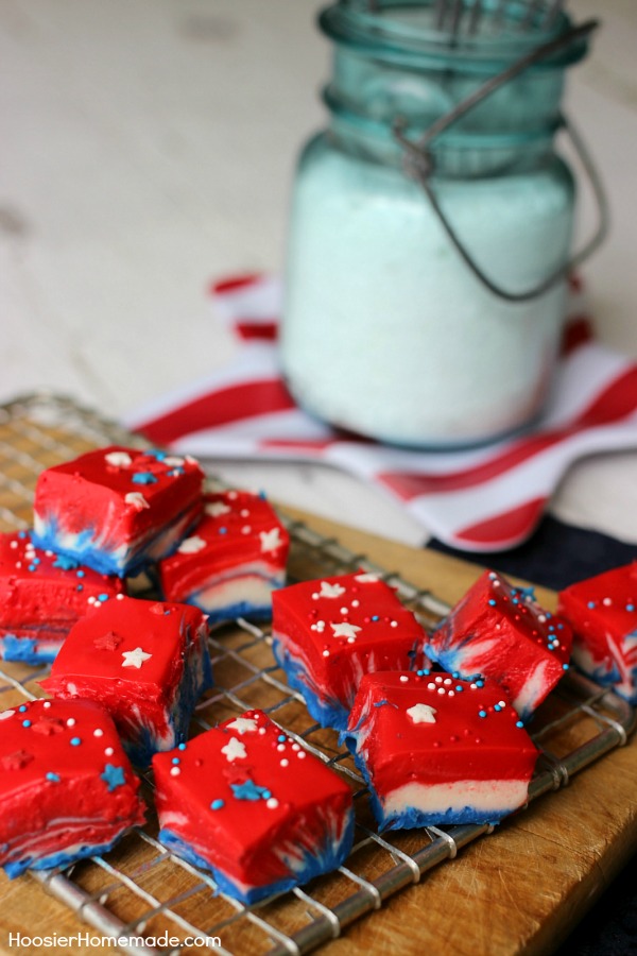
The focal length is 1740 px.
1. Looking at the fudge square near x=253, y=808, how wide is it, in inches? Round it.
1 inch
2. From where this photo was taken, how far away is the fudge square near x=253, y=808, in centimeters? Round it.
30 centimeters
